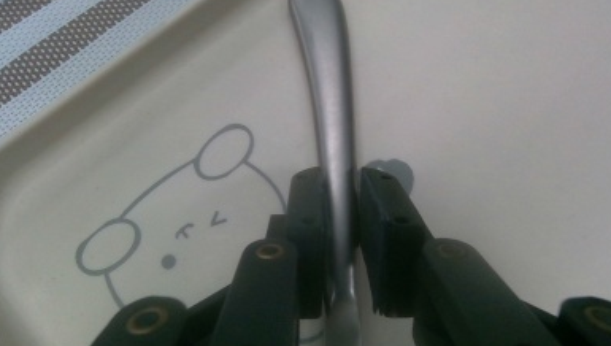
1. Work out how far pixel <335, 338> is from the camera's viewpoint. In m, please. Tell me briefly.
The distance from the camera to pixel <335, 338> is 0.089 meters.
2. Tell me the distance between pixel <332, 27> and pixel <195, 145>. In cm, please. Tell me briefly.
Pixel <332, 27> and pixel <195, 145> sit about 5.7 centimeters from each other.
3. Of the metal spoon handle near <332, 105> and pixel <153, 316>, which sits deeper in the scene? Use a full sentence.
Looking at the metal spoon handle near <332, 105> and pixel <153, 316>, the one further back is the metal spoon handle near <332, 105>.
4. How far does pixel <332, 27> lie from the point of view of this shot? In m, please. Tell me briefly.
The z-distance from the camera to pixel <332, 27> is 0.104 meters.
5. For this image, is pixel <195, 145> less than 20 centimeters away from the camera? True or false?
True
